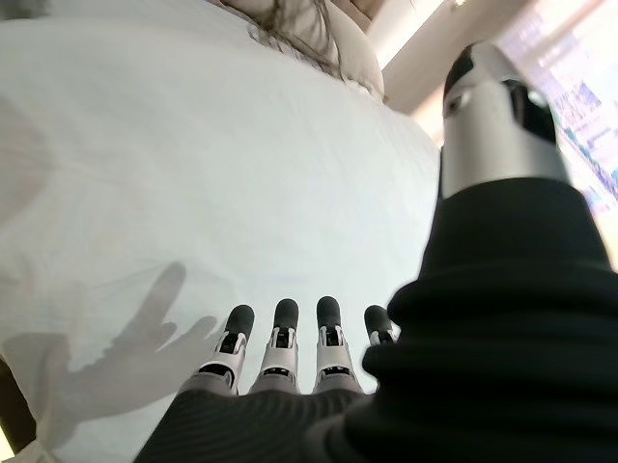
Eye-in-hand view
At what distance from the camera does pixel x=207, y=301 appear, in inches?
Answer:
Approximately 9.9 in.
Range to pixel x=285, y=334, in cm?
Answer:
Maybe 12.0 cm.
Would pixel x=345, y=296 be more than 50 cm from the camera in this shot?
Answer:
no
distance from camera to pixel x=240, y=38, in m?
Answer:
The depth is 0.741 m.
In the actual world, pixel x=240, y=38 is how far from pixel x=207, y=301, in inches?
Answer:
That's roughly 28.9 in.
